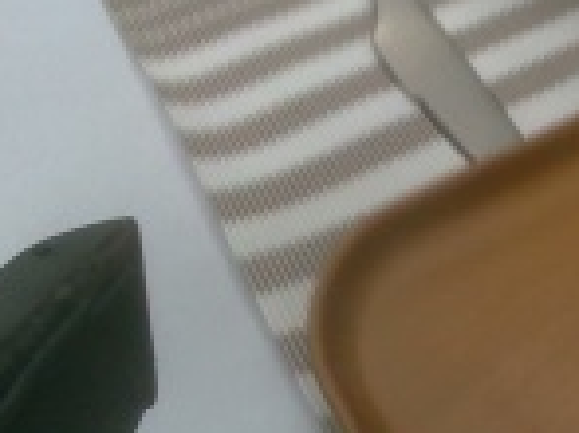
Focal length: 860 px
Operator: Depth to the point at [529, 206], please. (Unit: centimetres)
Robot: roughly 20.0 cm
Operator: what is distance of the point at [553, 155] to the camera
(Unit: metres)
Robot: roughly 0.202 m
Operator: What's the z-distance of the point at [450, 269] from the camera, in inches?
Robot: roughly 7.6 in
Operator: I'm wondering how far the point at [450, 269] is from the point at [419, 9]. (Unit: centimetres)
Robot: roughly 9.5 cm
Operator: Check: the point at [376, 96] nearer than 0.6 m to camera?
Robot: yes
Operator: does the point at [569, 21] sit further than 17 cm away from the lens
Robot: yes
